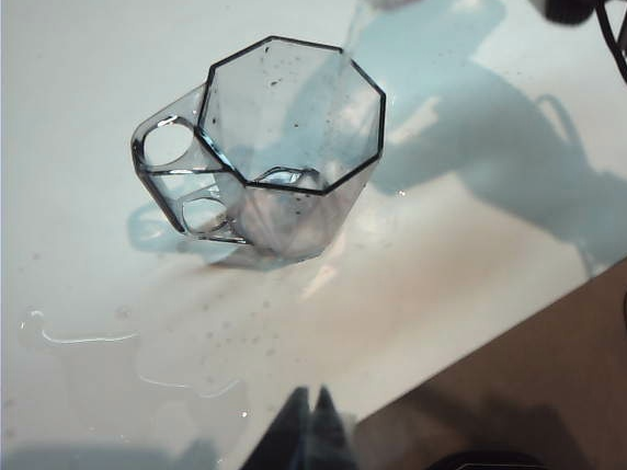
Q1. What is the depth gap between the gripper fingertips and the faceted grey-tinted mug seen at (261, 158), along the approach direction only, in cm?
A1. 21.4 cm.

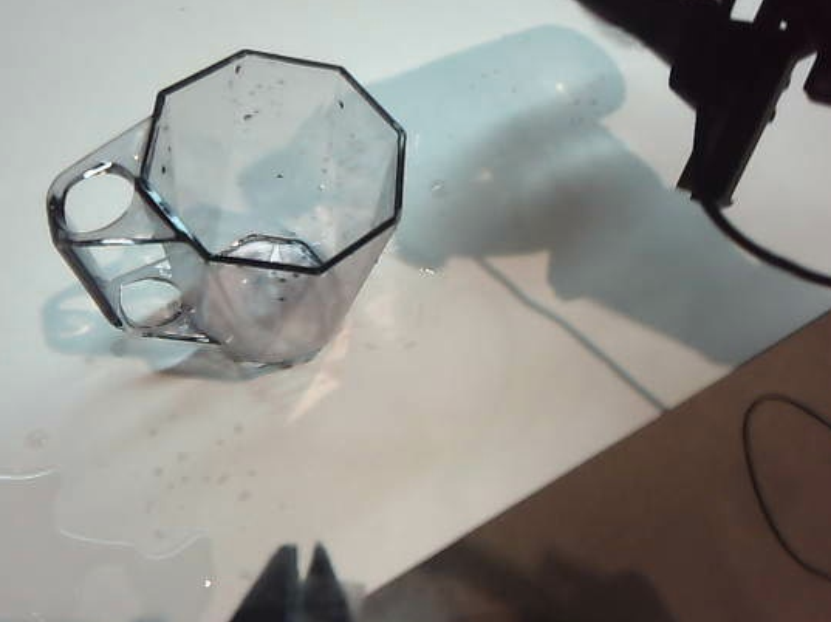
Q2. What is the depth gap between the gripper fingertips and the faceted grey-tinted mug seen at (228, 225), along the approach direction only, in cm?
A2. 21.5 cm.

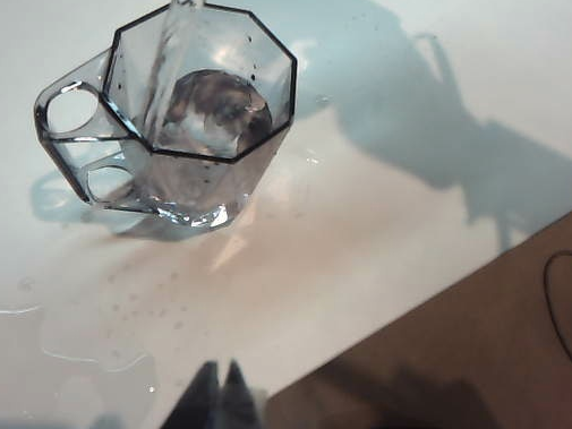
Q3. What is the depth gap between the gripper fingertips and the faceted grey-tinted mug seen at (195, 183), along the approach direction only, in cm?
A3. 12.9 cm.

